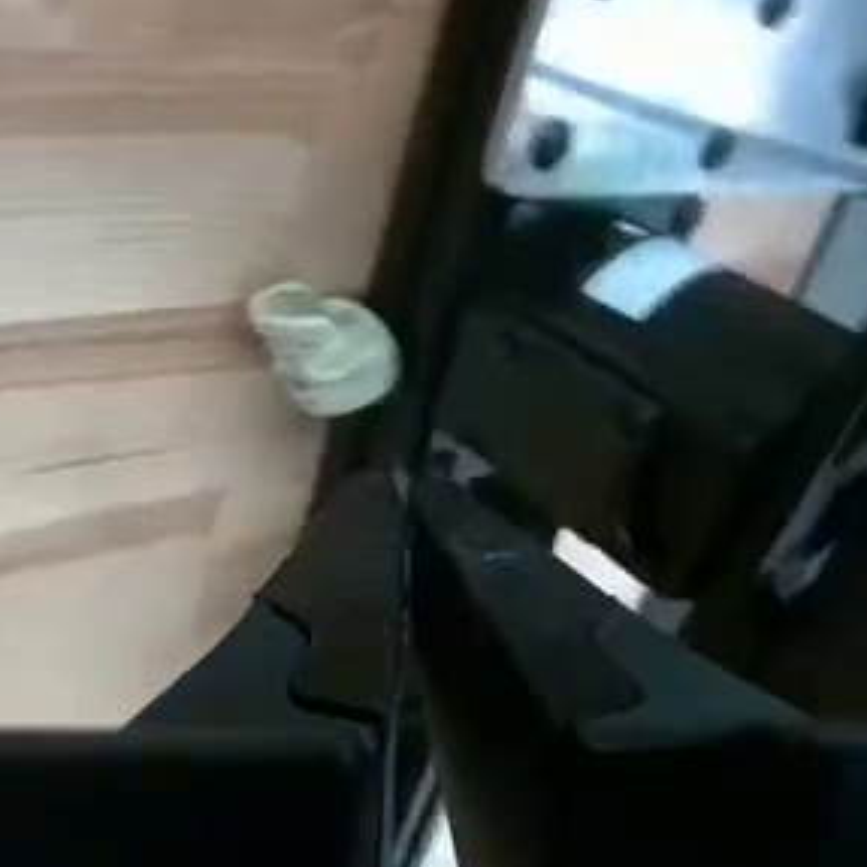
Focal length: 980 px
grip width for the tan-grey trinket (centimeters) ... 2.3
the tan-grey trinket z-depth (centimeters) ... 18.4
